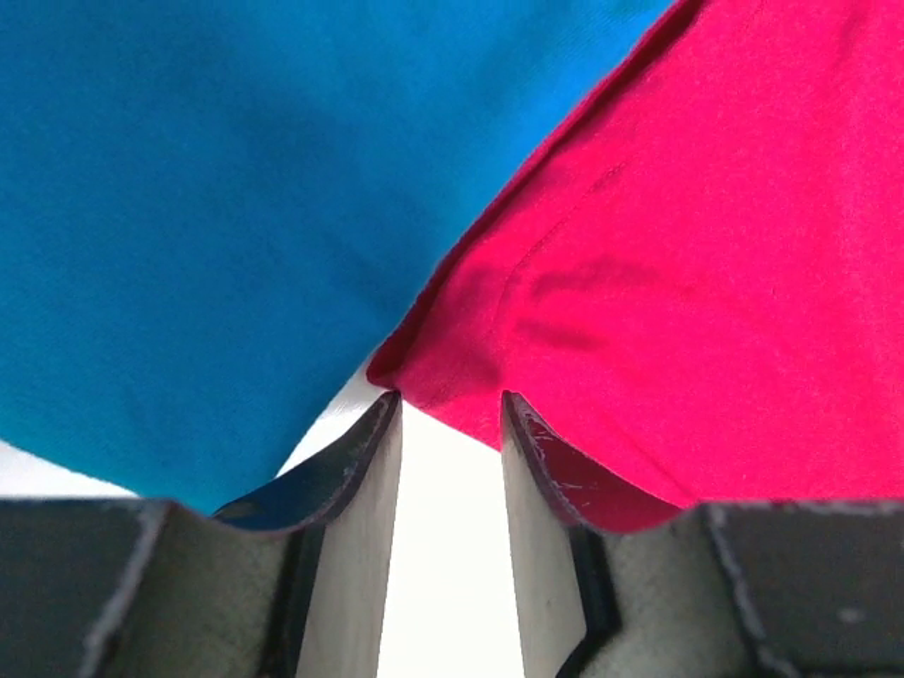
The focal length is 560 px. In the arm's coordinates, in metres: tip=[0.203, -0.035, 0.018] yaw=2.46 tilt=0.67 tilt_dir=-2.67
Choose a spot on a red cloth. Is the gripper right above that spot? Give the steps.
Red cloth: at (682, 281)
Spot straight below the gripper: (440, 393)
Gap right in the image ≈ 0.079 m
Gap up in the image ≈ 0.026 m
Image right, in the arm's axes = (cos(yaw), sin(yaw)) = (cos(2.46), sin(2.46)) = (-0.777, 0.630)
Image up, in the arm's axes = (-sin(yaw), cos(yaw)) = (-0.630, -0.777)
Move = gap right × image right + gap up × image up = 0.079 × (-0.777, 0.630) + 0.026 × (-0.630, -0.777) = (-0.078, 0.030) m
Goal = tip + move = (0.203, -0.035) + (-0.078, 0.030) = (0.125, -0.005) m
Length of the move = √((-0.078)² + 0.030²) = 0.084 m
Lined up (within 0.02 m)? 0.084 ≥ 0.02, so no
